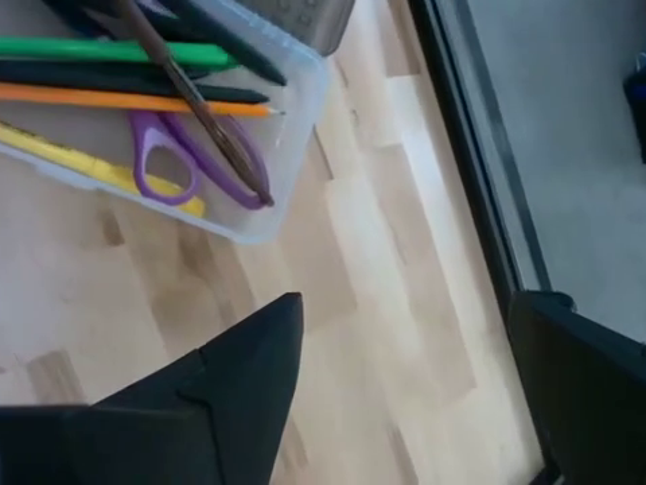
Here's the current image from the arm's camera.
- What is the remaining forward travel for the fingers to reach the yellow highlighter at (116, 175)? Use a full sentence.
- In the pointing direction, the distance still to close between the jaws and the yellow highlighter at (116, 175) is 0.149 m.
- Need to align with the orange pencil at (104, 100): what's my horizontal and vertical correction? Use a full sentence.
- To line the gripper up with the orange pencil at (104, 100), it should move 0.158 m to the left and 0.046 m up.
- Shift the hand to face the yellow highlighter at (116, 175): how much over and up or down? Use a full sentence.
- Relative to where the gripper currently aims, the yellow highlighter at (116, 175) lies 0.159 m to the left and 0.005 m up.
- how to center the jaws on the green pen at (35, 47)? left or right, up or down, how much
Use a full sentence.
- The gripper is lined up with the green pen at (35, 47) once it moves 0.184 m to the left and 0.072 m up.
